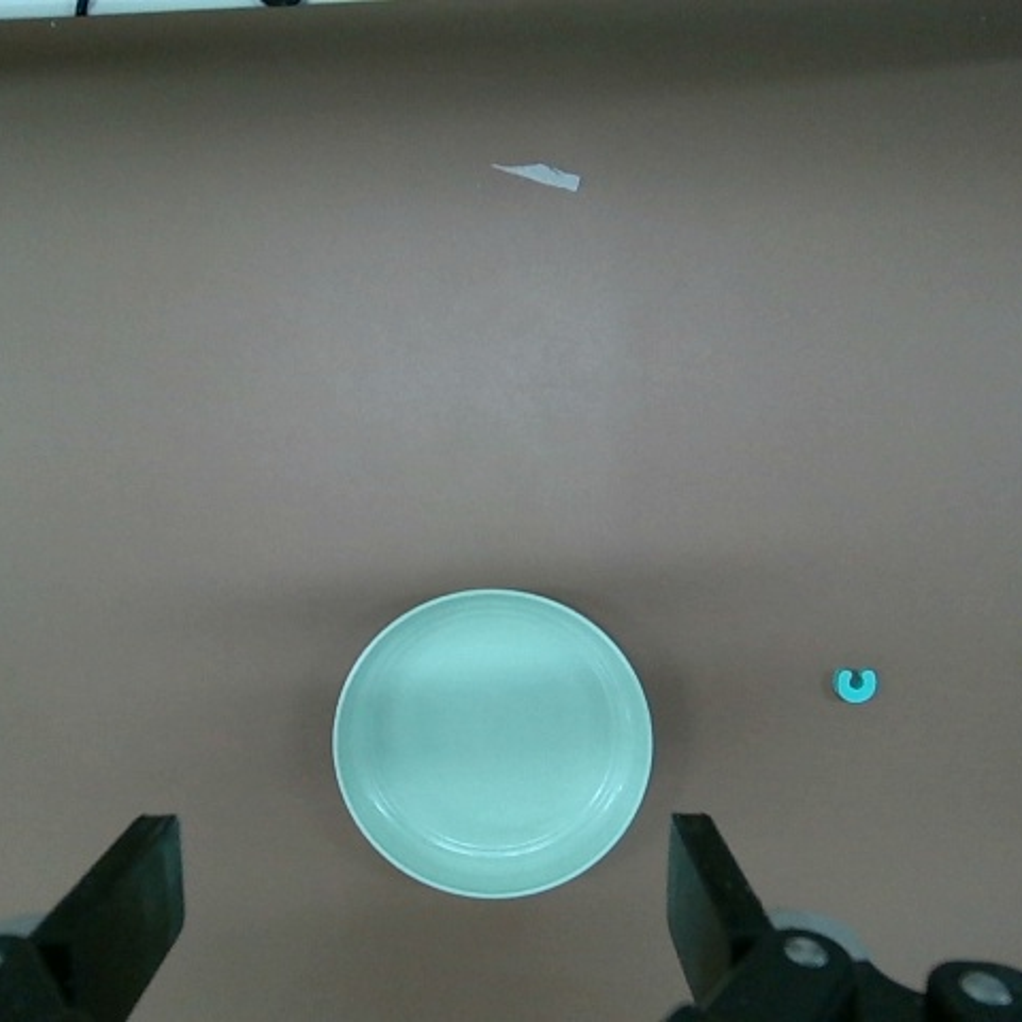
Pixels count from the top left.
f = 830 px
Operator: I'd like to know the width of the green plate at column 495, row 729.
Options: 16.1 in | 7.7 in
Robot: 7.7 in
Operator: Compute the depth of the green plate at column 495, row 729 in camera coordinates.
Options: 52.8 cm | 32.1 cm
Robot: 52.8 cm
